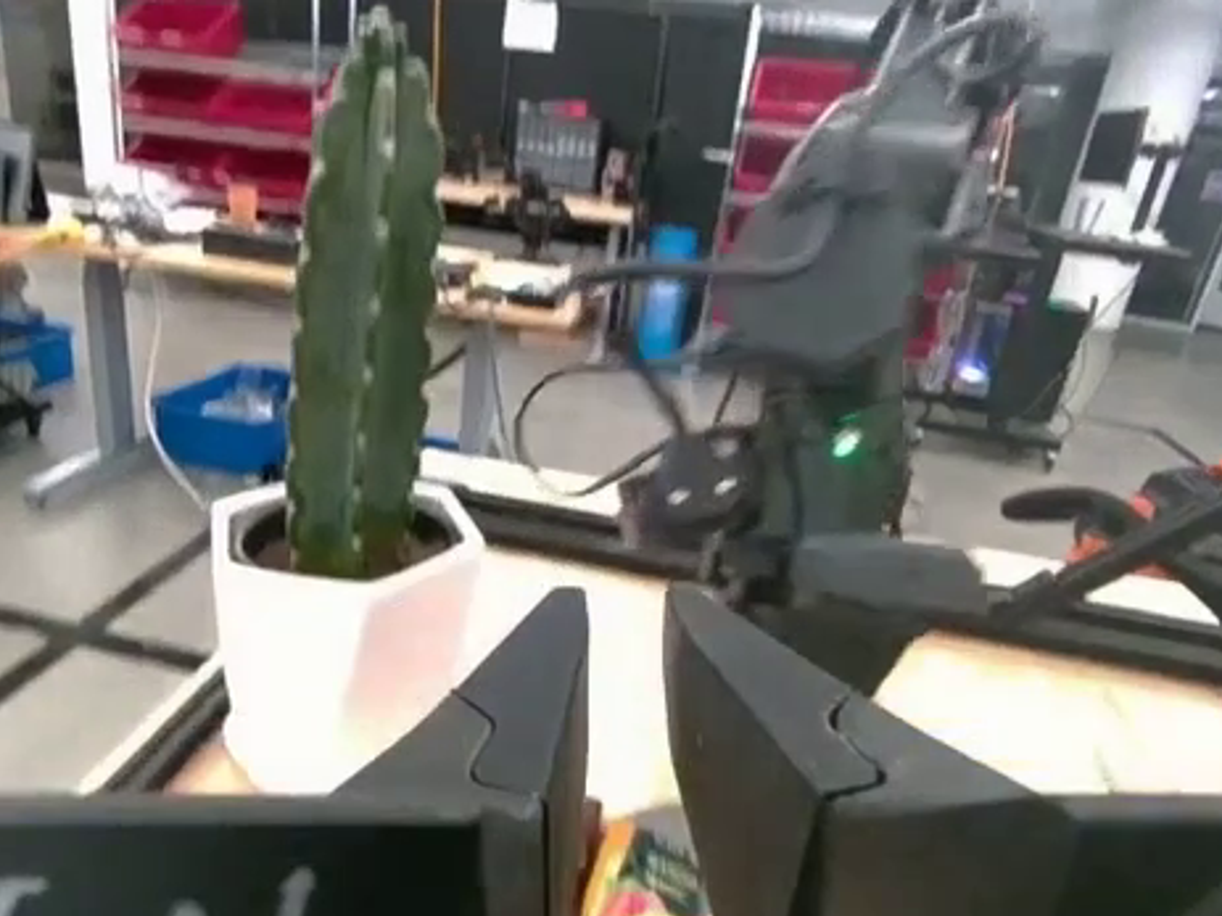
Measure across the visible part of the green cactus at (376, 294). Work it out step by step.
Physical size ~ 5.9 cm
Opposite edges: (296, 287), (433, 299)
Apparent size = sqrt((433 - 296)**2 + (299 - 287)**2) = 138 px
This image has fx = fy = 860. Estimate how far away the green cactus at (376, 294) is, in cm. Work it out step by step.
Depth = focal length * physical size / apparent size = 860 * 5.9 / 138 = 36.8 cm
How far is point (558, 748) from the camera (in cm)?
6.7
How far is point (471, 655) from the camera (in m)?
0.585
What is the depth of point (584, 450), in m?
3.336
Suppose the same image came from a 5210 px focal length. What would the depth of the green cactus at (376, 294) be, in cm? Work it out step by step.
Depth = focal length * physical size / apparent size = 5210 * 5.9 / 138 = 222.7 cm
